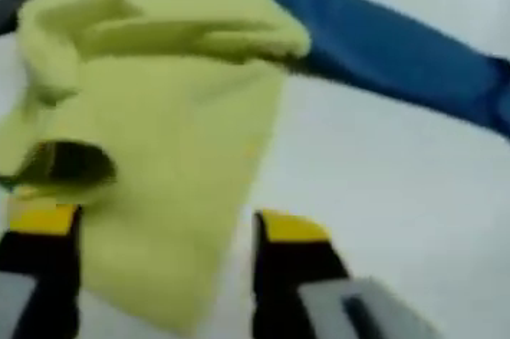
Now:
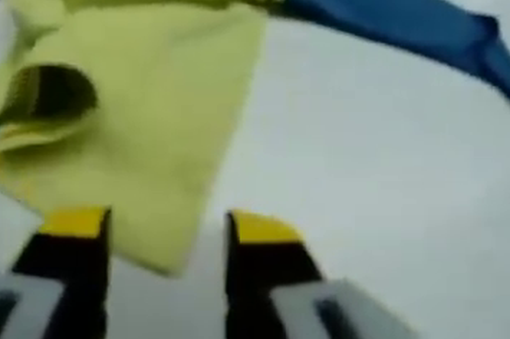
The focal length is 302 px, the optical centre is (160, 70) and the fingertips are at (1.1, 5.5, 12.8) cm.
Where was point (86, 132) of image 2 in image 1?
[104, 201]
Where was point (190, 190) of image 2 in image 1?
[207, 256]
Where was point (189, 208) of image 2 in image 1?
[206, 274]
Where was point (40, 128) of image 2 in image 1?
[59, 192]
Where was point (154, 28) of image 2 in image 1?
[171, 82]
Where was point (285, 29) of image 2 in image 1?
[303, 87]
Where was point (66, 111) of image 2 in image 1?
[83, 174]
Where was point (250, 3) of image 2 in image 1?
[268, 59]
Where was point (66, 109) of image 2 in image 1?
[83, 172]
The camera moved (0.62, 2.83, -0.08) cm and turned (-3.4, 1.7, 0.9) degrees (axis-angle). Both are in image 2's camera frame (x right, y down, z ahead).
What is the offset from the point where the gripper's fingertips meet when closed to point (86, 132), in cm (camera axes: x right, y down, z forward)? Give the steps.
Same point in image 1: (104, 201)
Lens distortion: too large to triangulate
Depth by eye ≈ 16.8 cm
Right of the camera ≈ -4.3 cm
Down from the camera ≈ 3.6 cm
From the fingertips = (right, down, depth) - fingertips = (-4.3, 3.6, 16.8) - (1.1, 5.5, 12.8) = (-5.4, -1.9, 4.0) cm
If I closed now, would that point be between the fingertips? no
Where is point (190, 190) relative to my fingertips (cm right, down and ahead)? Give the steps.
Same point in image 1: (207, 256)
Lens distortion: too large to triangulate
Depth by eye ≈ 13.5 cm
Right of the camera ≈ 1.4 cm
Down from the camera ≈ 5.7 cm
From the fingertips = (right, down, depth) - fingertips = (1.4, 5.7, 13.5) - (1.1, 5.5, 12.8) = (0.3, 0.2, 0.7) cm
If I closed now, would that point be between the fingertips? maybe
